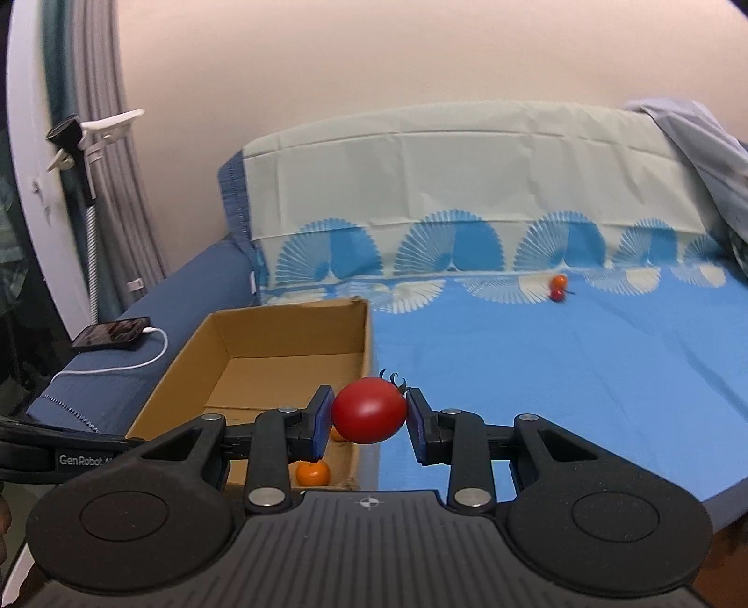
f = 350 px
Q: How wide do my fingers need to spread to hold the red cherry tomato at (370, 410) in meters?
A: 0.028 metres
Q: So how far away from us is the cardboard box at (248, 362) in this picture in meters?
A: 0.611 metres
Q: i need the depth for the red cherry tomato at (370, 410)
I need it in meters.
A: 0.127 metres
Q: How far is the phone at (118, 334) from where the picture was taken in meters?
A: 0.456 metres
